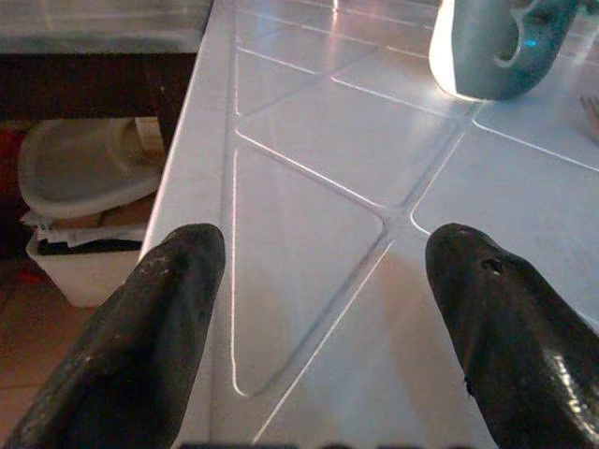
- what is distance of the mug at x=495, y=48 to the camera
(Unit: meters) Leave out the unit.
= 0.214
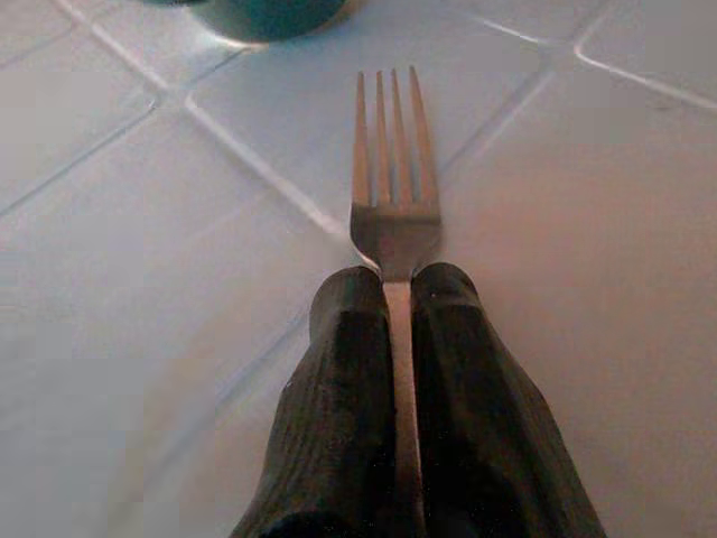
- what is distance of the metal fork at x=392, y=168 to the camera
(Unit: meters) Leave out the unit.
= 0.133
